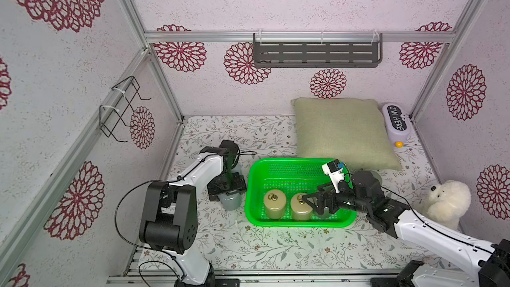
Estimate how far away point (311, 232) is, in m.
0.875
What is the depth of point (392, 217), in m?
0.588
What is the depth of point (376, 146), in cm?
97.5
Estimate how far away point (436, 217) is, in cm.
74.1
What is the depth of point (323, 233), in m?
0.875
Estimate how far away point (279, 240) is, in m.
0.861
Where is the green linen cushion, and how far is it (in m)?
(351, 130), 1.009 m
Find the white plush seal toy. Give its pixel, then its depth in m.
(446, 202), 0.740 m
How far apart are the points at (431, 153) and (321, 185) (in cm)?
64.8
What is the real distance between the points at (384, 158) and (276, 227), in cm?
49.0
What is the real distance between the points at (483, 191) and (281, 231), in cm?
71.5
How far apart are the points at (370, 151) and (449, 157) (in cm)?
35.6
